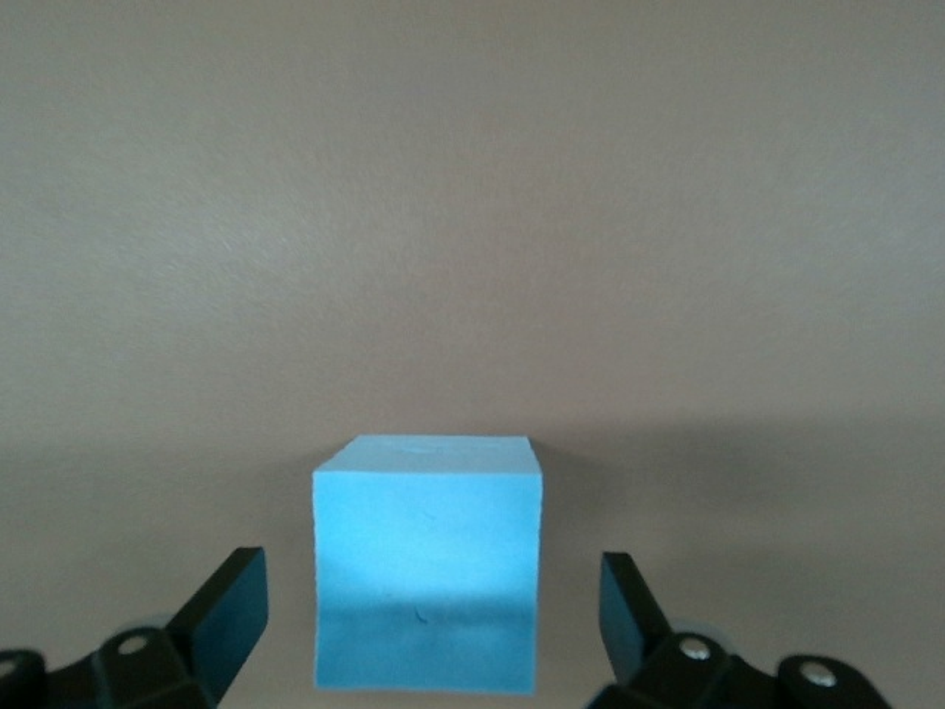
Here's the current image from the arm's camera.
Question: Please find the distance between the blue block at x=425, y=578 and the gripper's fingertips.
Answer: 1.8 cm away.

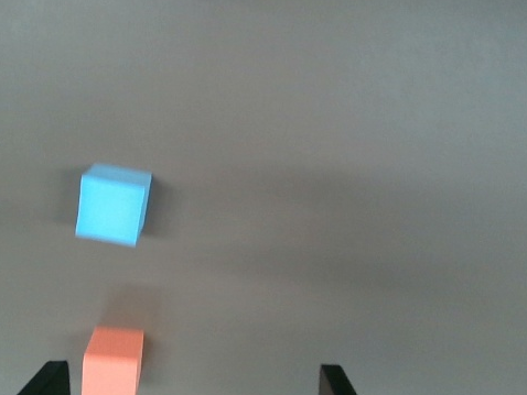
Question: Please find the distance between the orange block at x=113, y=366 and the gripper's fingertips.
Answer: 35.3 cm away.

